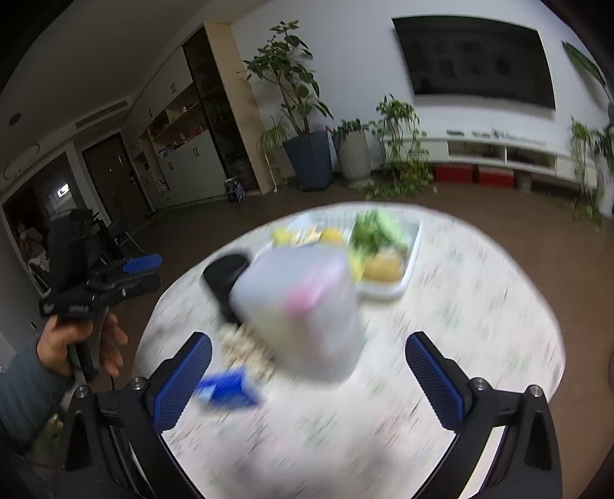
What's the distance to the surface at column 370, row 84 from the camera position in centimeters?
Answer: 152 centimetres
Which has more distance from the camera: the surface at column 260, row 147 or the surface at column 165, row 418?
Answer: The surface at column 260, row 147
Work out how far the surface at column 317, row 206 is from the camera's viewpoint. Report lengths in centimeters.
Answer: 184 centimetres
